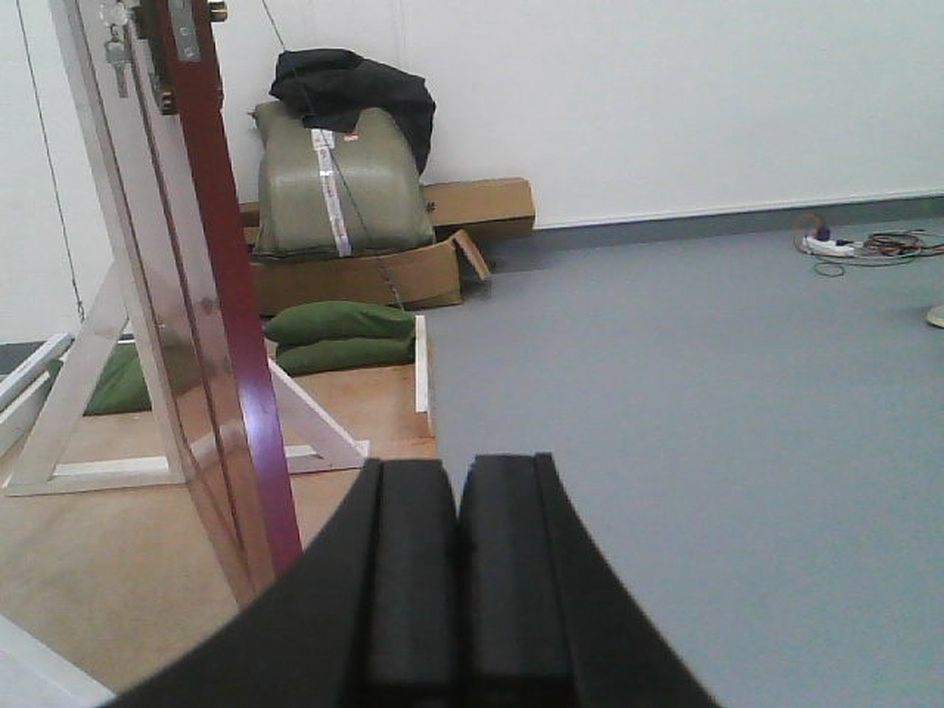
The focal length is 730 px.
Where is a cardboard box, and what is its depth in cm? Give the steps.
Position in the image: (487, 207)
Edges: (477, 181), (482, 239)
Apparent size = sqrt((482 - 477)^2 + (239 - 181)^2) = 58 px
Actual size: about 22.7 cm
Depth = focal length * actual size / apparent size = 730 * 22.7 / 58 = 285.7 cm
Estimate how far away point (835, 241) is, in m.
3.039
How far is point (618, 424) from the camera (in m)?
1.890
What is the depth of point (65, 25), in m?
1.389
